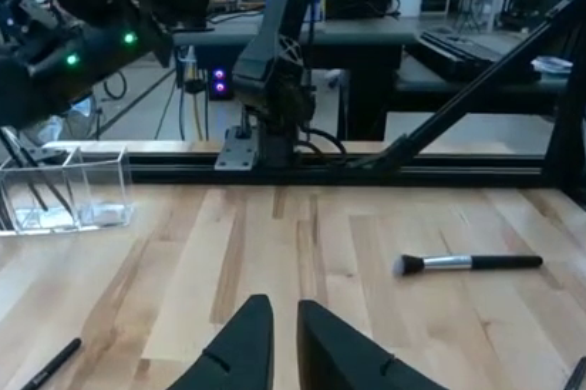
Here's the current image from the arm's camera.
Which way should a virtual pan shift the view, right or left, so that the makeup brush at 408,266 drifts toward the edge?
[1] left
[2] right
1

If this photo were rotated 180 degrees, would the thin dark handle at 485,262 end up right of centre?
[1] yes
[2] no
2

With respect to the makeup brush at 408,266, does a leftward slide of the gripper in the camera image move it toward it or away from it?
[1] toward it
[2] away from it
2

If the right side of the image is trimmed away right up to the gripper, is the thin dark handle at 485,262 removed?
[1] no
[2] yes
2

